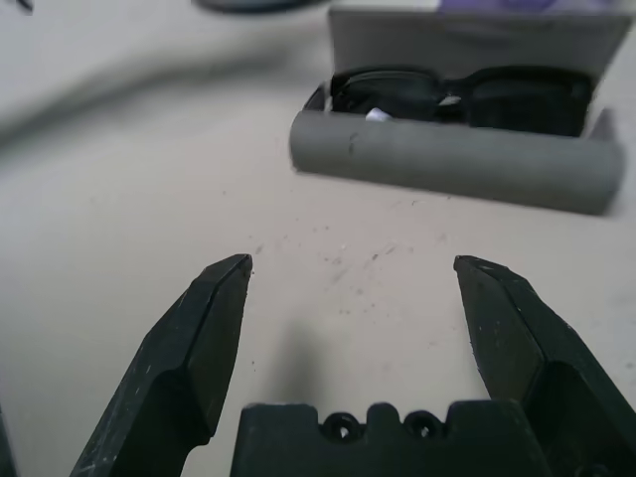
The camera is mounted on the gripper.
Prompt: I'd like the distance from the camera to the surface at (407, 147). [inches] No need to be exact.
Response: 7

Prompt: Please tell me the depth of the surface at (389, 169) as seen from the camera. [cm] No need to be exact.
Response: 19

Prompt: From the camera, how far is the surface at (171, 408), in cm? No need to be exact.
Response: 8

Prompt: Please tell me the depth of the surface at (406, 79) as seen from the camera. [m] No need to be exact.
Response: 0.22

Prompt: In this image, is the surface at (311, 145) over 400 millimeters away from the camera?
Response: No.

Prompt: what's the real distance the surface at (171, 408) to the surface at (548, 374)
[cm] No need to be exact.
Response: 7

